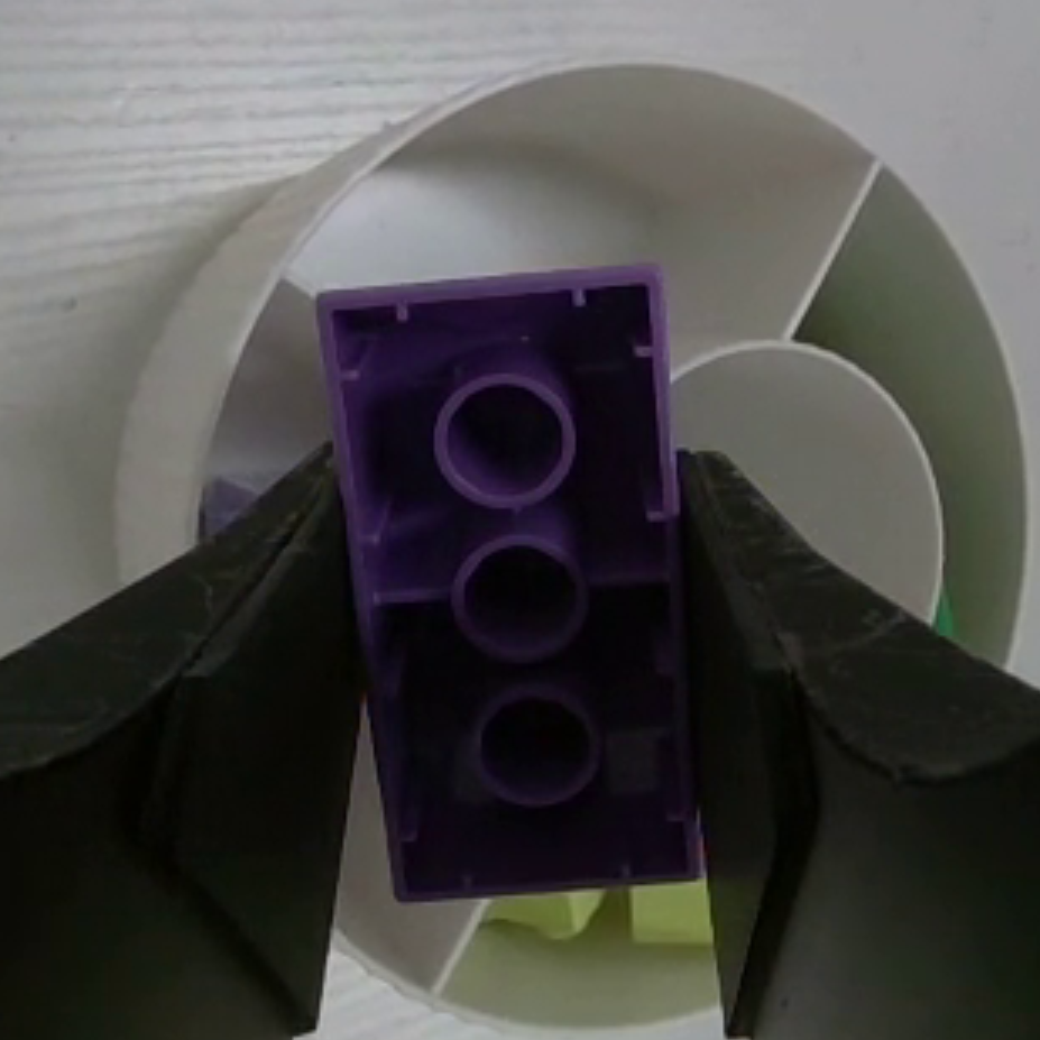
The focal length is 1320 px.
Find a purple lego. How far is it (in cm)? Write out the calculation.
Position in the image: (499, 405)
Edge pixels: (489, 280), (536, 891)
Apparent size = sqrt((536 - 489)^2 + (891 - 280)^2) = 613 px
Physical size ≈ 6.0 cm
Depth = focal length * physical size / apparent size = 1320 * 6.0 / 613 = 12.9 cm
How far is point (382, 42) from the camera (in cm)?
27.9
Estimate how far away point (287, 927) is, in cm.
10.0
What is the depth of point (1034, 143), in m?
0.365
